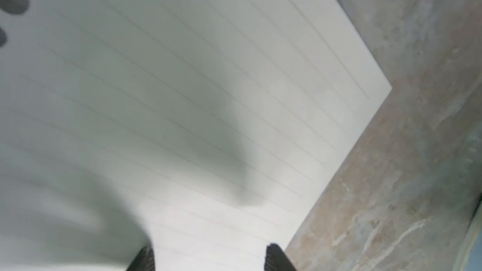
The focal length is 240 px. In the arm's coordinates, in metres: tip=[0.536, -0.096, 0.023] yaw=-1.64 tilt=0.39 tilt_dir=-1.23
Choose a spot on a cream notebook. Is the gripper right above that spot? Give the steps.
Cream notebook: at (158, 90)
Where the gripper would land: (198, 224)
Offset right in the image ≈ -0.013 m
Offset up in the image ≈ 0.059 m
Image right, in the arm's axes = (cos(yaw), sin(yaw)) = (cos(-1.64), sin(-1.64)) = (-0.069, -0.998)
Image up, in the arm's axes = (-sin(yaw), cos(yaw)) = (0.998, -0.069)
Move = offset right × image right + offset up × image up = -0.013 × (-0.069, -0.998) + 0.059 × (0.998, -0.069) = (0.060, 0.009) m
Goal = tip + move = (0.536, -0.096) + (0.060, 0.009) = (0.596, -0.087) m
Distance to move = √(0.060² + 0.009²) = 0.061 m
Lined up (within 0.02 m)? 0.061 ≥ 0.02, so no
